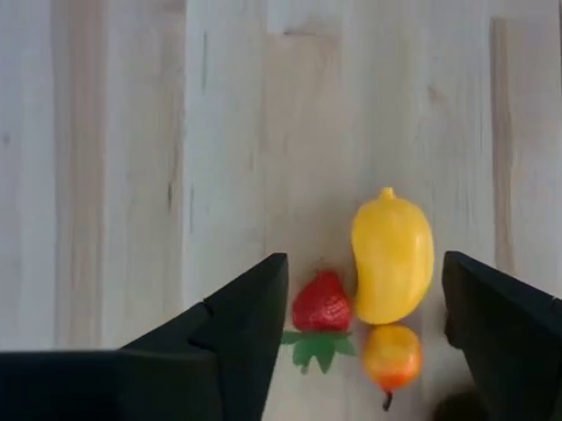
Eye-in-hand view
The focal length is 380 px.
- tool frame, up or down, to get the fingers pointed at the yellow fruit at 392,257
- down
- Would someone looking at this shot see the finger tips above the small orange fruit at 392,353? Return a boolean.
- true
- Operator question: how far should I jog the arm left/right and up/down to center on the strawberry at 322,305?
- 0.7 inches left, 2.3 inches down
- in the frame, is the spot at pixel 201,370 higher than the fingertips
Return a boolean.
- false
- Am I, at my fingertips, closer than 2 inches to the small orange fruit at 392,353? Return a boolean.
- false
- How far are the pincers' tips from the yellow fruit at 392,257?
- around 3.0 inches
